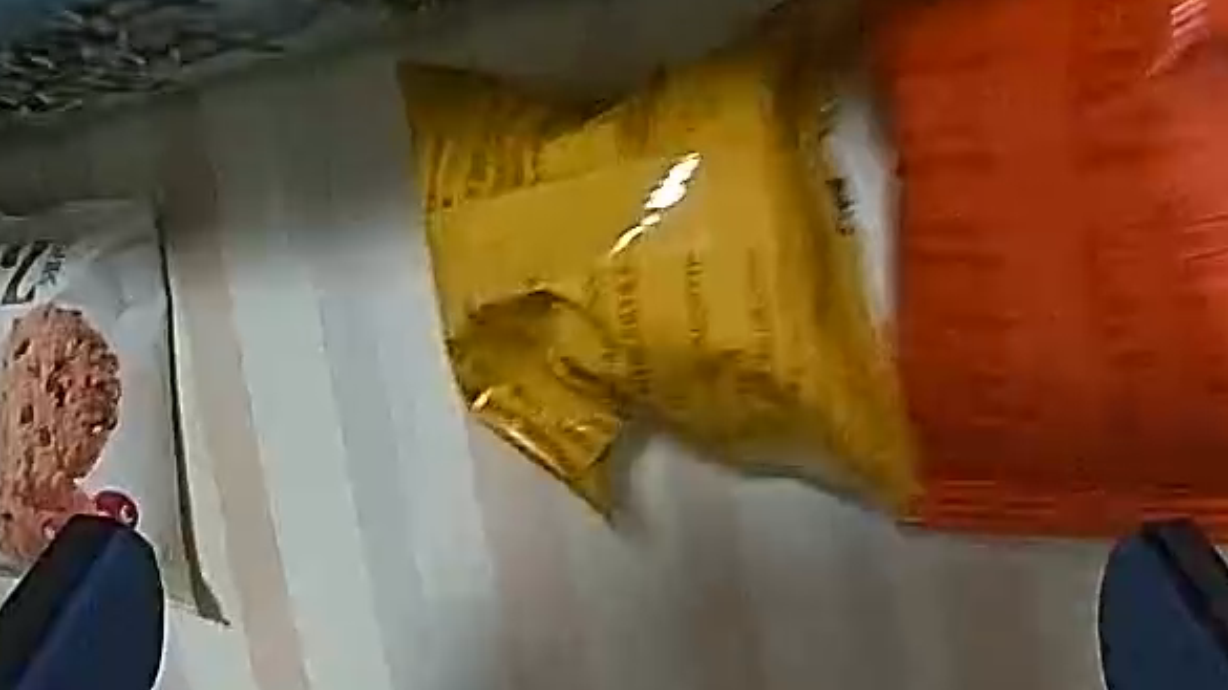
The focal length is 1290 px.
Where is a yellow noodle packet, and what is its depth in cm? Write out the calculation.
Pixel: (641, 261)
Endpoints: (444, 322), (854, 255)
Apparent size = sqrt((854 - 444)^2 + (322 - 255)^2) = 415 px
Actual size: about 6.8 cm
Distance from the camera = focal length * actual size / apparent size = 1290 * 6.8 / 415 = 21.1 cm
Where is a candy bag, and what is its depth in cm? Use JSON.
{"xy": [1119, 290], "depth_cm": 16.6}
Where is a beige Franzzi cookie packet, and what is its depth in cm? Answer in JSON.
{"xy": [34, 414], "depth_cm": 26.7}
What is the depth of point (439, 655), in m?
0.24
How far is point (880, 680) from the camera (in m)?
0.21
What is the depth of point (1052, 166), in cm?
17.2
